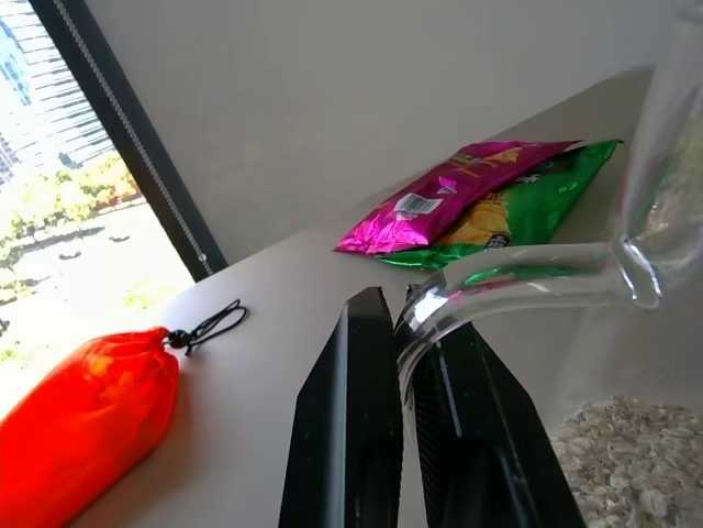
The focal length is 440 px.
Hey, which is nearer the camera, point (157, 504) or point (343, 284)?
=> Point (157, 504)
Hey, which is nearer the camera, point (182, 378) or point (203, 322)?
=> Point (182, 378)
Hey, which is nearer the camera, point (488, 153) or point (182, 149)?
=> Point (488, 153)
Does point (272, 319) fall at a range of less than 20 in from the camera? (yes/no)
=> Yes
